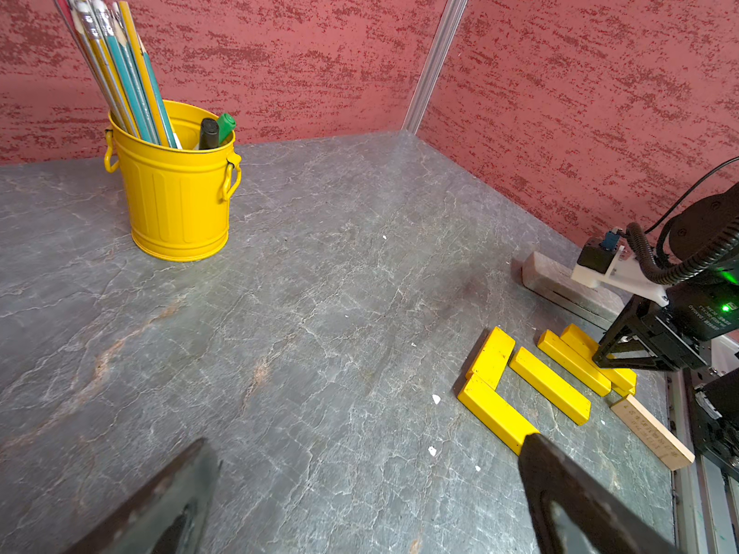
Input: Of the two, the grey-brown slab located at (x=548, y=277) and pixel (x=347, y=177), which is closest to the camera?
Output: the grey-brown slab located at (x=548, y=277)
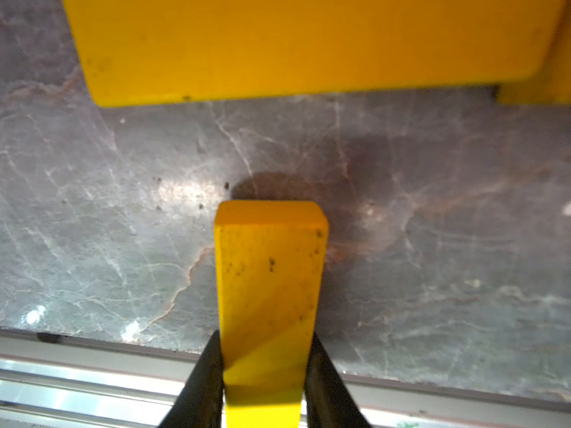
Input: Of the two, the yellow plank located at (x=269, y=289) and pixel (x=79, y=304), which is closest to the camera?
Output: the yellow plank located at (x=269, y=289)
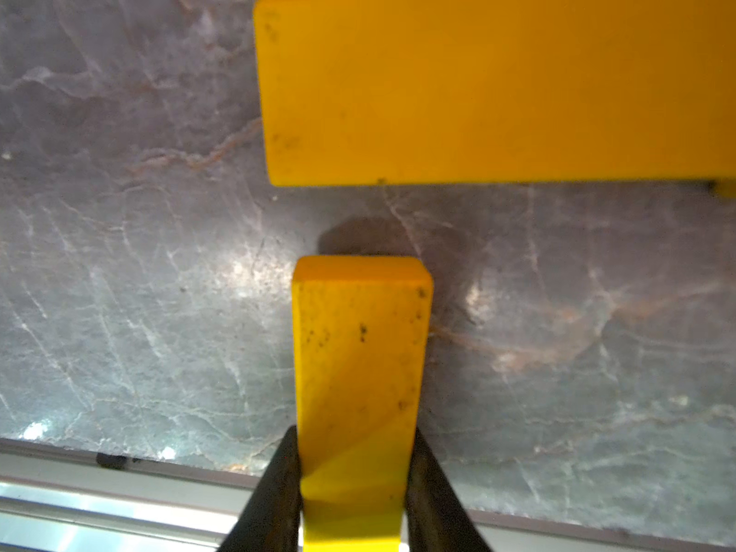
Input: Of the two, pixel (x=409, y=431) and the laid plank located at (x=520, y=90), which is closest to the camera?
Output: the laid plank located at (x=520, y=90)
